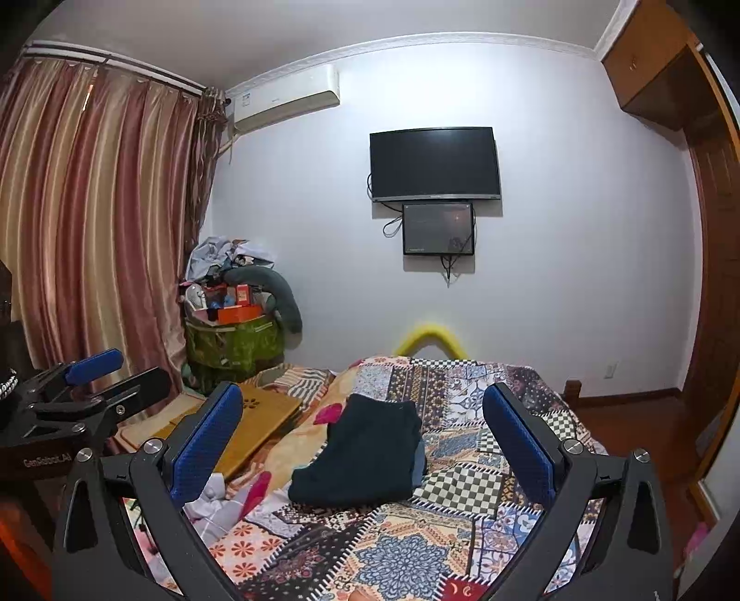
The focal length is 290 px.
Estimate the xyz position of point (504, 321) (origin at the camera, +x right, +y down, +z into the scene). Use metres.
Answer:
(0.830, 0.090, 1.508)

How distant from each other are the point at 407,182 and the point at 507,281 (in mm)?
787

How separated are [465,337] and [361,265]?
0.755 metres

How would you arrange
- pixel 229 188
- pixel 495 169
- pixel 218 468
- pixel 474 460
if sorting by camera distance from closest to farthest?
1. pixel 474 460
2. pixel 218 468
3. pixel 495 169
4. pixel 229 188

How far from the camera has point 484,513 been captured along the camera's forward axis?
1.236ft

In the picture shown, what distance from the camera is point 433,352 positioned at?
65.28 inches

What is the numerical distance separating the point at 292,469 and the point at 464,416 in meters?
0.484

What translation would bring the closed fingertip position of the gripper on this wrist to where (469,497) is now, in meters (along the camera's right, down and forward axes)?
(0.200, 0.318, 0.287)

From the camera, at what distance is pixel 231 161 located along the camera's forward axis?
1.907m

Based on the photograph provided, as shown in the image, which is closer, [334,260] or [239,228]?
[334,260]

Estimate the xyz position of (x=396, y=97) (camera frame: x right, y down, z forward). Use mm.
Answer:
(218, -1311, 1437)

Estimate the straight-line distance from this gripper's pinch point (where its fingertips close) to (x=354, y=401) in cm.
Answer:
59.0

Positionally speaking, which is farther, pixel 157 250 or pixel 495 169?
pixel 157 250

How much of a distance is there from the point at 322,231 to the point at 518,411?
178.1 cm

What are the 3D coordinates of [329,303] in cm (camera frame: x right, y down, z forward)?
(-20.1, -1.6, 182.9)

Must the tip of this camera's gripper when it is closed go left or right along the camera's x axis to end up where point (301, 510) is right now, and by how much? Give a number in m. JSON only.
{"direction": "left", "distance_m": 0.121}

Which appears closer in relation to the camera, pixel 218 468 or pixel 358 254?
pixel 218 468

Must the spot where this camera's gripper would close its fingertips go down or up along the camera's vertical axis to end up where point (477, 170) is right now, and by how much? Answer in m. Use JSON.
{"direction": "up", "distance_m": 0.776}

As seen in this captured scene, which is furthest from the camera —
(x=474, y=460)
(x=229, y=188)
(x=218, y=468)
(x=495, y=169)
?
(x=229, y=188)

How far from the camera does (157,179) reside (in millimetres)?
1437

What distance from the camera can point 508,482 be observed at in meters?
0.424

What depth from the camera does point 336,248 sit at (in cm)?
175.3

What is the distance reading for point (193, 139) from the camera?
1643mm

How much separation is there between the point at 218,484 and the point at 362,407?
405mm

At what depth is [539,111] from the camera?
3.851ft

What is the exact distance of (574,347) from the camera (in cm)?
138.3

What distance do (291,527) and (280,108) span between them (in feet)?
7.181
